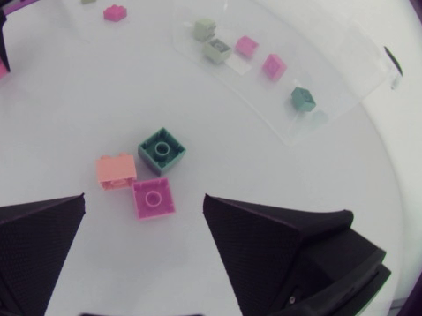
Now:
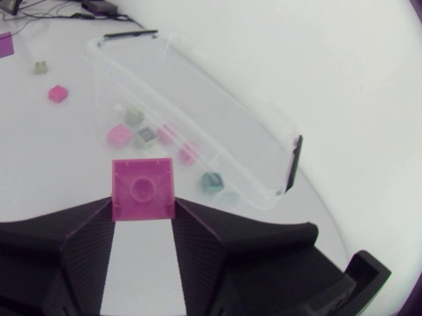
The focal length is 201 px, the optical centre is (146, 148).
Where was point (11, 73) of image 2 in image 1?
[53, 9]
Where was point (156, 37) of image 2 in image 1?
out of view
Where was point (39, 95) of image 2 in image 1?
[91, 19]
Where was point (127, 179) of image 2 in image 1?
moved
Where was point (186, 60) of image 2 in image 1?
out of view
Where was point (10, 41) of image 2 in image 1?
out of view
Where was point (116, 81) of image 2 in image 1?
out of view
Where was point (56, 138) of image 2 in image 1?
[121, 51]
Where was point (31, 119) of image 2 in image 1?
[86, 38]
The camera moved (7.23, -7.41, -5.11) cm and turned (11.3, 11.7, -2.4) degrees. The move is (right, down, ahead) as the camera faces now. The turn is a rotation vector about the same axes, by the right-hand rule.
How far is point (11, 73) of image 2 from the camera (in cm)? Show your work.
In image 1: (53, 9)
Lens distortion: too large to triangulate
Depth by eye ≈ 41.7 cm
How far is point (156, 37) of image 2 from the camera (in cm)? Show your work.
In image 1: out of view, so can't triangulate
Depth by eye ≈ 30.5 cm
